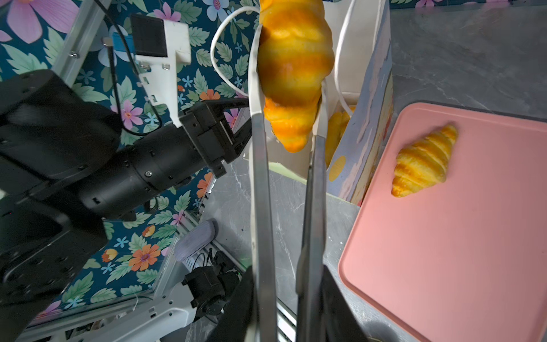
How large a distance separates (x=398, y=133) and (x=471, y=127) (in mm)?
115

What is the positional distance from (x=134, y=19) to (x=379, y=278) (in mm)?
488

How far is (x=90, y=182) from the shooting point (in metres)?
0.170

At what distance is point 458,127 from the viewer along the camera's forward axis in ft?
1.176

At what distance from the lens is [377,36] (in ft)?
0.640

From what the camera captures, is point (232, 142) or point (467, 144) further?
point (467, 144)

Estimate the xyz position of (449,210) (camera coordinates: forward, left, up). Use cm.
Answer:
(33.8, -28.7, -7.5)

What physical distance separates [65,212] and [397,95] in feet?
1.761

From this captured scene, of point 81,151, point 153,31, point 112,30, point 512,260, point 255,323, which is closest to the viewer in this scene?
point 255,323

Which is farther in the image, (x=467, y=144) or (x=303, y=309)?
(x=467, y=144)

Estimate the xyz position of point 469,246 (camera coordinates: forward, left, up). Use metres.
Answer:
(0.316, -0.301, -0.126)

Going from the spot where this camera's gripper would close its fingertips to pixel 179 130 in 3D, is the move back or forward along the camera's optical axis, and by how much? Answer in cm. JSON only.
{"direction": "forward", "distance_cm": 10.1}

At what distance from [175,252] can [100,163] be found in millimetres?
550

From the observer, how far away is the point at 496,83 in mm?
349

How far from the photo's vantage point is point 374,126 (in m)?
0.281

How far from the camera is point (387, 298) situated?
0.355 meters

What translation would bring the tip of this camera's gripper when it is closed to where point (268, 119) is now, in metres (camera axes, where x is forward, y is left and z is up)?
(0.025, 0.010, 0.077)

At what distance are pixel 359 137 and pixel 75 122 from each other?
10.29 inches

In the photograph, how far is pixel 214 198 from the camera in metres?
0.636

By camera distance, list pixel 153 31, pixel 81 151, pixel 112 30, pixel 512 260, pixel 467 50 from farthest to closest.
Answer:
pixel 112 30, pixel 467 50, pixel 512 260, pixel 153 31, pixel 81 151

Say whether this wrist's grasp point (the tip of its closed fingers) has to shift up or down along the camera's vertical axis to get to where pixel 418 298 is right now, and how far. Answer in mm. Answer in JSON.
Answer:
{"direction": "down", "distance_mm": 167}

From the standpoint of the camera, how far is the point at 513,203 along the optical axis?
0.302m

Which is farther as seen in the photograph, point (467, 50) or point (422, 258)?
point (467, 50)

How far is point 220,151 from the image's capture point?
194 mm

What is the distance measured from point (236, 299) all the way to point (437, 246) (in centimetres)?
40.0

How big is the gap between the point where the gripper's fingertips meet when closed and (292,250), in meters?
0.399

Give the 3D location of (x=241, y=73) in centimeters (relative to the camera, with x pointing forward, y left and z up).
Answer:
(70.3, 16.3, 31.3)
